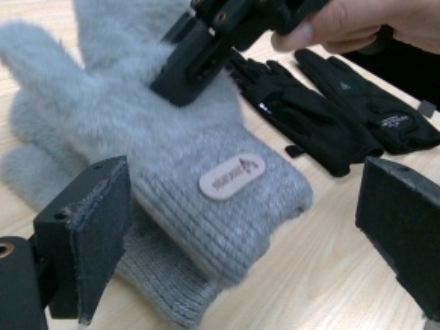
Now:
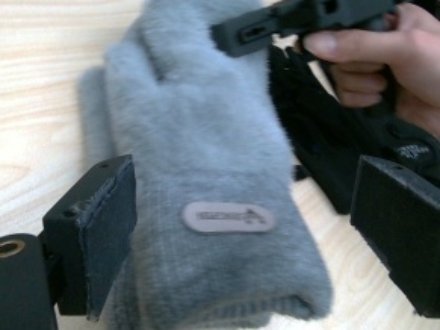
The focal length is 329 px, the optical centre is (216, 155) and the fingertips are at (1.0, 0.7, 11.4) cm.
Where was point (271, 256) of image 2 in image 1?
[279, 189]
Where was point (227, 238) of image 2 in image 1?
[244, 192]
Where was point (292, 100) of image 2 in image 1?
[280, 99]
